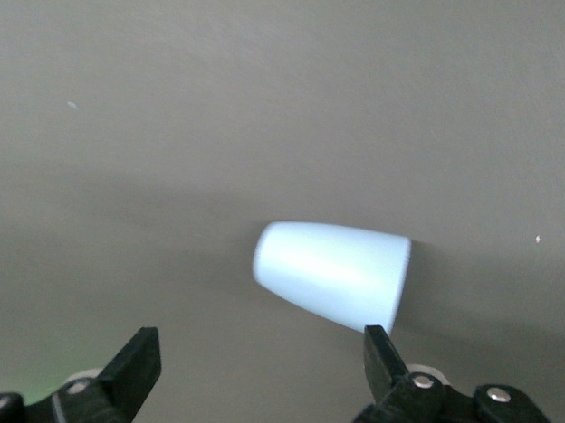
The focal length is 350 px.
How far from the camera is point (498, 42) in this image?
248 mm

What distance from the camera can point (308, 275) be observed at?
0.831ft

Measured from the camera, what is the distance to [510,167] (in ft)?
0.853

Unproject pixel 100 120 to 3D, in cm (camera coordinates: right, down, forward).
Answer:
(-17.8, -8.9, 34.4)

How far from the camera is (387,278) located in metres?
0.238

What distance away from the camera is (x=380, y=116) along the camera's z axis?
0.277 meters

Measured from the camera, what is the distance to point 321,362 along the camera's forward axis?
33.2 centimetres

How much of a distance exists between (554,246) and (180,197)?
316 mm

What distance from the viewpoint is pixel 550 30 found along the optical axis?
9.40 inches

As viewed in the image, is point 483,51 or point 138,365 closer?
point 138,365

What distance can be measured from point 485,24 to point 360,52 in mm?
88

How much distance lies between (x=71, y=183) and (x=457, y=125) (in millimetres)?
370

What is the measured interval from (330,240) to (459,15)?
187 millimetres

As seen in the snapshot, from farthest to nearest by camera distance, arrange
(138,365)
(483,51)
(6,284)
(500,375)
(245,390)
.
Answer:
(6,284) > (245,390) > (500,375) > (483,51) > (138,365)

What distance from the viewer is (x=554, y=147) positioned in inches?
9.86

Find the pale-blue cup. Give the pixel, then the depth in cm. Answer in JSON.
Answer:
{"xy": [331, 276], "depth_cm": 24.8}

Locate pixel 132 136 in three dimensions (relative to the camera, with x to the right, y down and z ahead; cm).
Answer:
(-14.4, -7.3, 33.8)
